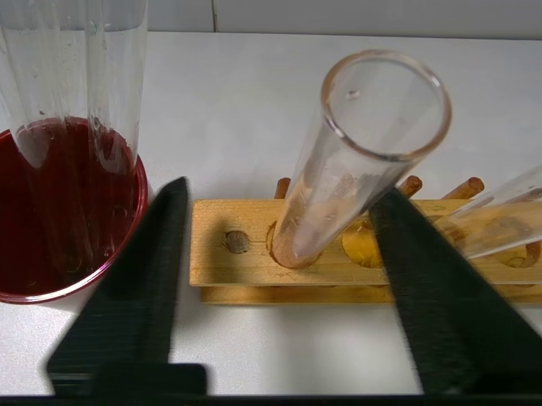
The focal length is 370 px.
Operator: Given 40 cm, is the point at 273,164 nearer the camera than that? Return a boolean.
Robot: True
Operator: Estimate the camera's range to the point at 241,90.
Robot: 28 cm.
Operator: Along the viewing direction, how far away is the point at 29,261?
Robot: 17 cm.
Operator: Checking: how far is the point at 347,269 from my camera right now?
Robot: 14 cm.
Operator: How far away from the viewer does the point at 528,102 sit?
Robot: 29 cm.
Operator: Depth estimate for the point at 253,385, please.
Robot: 20 cm.
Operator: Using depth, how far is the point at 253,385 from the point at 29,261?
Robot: 14 cm.
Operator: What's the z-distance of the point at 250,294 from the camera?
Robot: 21 cm.
